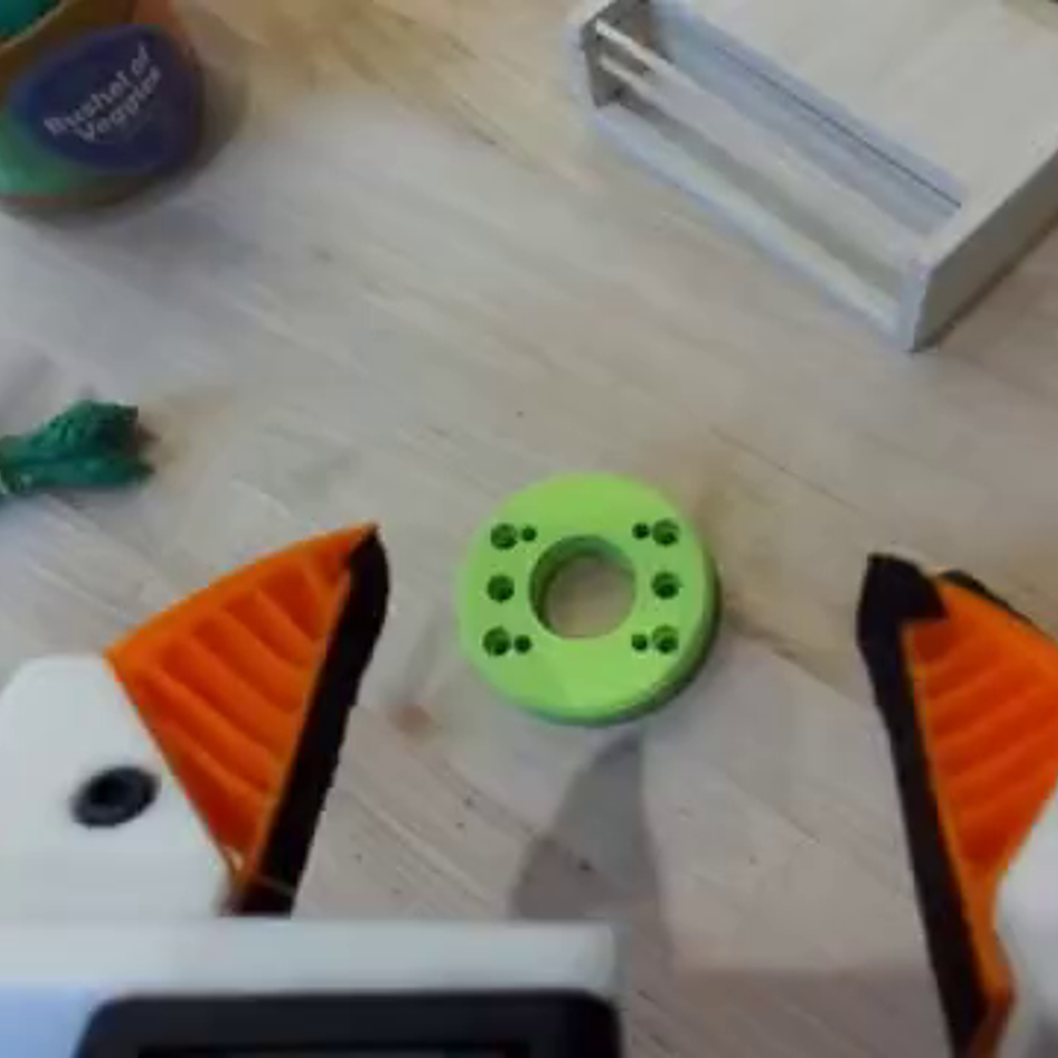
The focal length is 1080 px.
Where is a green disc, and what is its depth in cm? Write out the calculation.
Pixel: (601, 677)
Edge pixels: (456, 599), (715, 599)
Apparent span = 715 − 456 = 259 px
Physical span ≈ 8.9 cm
Distance = focal length × physical span / apparent span = 1080 × 8.9 / 259 = 37.1 cm
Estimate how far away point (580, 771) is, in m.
0.363
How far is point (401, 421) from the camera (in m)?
0.426
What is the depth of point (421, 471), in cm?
41.7
